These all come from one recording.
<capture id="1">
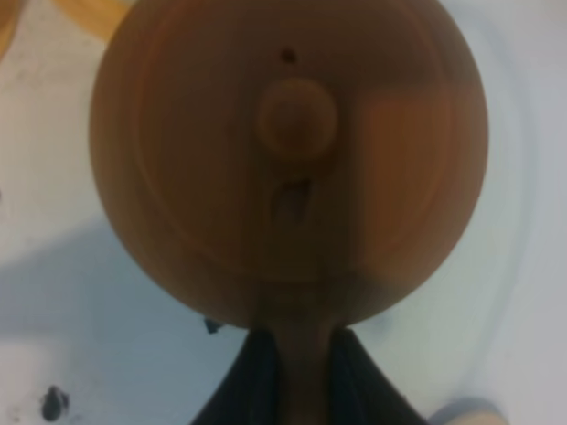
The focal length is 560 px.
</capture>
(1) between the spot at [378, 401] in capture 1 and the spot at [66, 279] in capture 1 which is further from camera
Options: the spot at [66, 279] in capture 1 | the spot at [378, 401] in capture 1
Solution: the spot at [66, 279] in capture 1
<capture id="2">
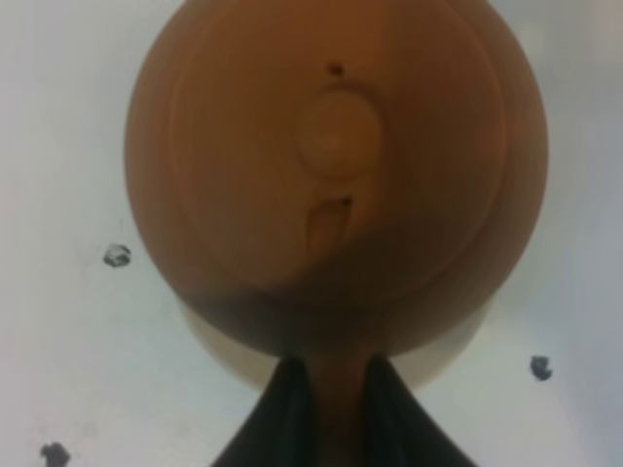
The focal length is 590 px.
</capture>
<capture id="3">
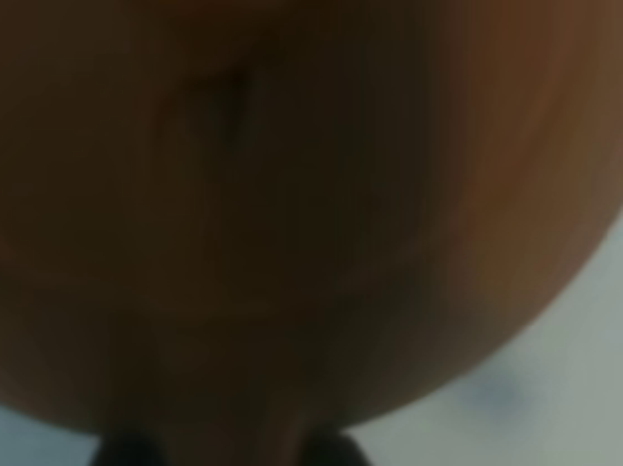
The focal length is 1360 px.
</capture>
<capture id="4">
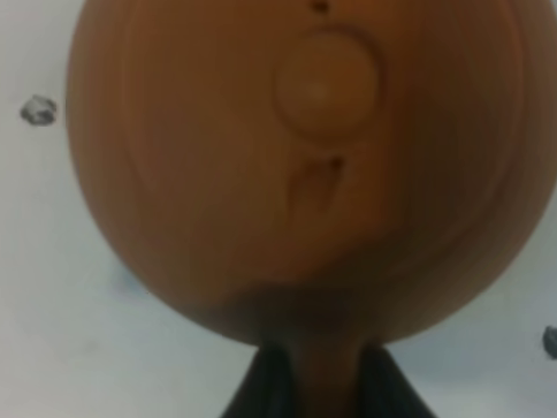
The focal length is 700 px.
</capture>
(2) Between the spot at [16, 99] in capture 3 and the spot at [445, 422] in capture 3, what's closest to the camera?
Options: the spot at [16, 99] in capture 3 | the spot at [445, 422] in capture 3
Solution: the spot at [16, 99] in capture 3
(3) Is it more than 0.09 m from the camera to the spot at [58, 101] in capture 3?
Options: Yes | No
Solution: Yes
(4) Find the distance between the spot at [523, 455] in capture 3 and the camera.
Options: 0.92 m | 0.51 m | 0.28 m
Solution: 0.28 m
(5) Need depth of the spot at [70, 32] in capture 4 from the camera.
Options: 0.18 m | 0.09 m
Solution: 0.18 m
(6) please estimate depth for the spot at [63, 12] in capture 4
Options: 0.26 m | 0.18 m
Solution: 0.18 m
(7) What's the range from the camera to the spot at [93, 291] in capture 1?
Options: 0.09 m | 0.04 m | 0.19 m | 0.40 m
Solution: 0.19 m
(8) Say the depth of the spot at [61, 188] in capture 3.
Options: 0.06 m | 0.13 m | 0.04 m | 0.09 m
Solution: 0.13 m
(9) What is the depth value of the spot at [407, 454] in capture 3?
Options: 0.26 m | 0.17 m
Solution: 0.26 m
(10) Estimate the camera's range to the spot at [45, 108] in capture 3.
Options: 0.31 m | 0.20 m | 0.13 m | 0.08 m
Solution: 0.13 m
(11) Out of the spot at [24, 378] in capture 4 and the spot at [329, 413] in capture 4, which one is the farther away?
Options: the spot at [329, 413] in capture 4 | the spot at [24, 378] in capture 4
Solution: the spot at [24, 378] in capture 4
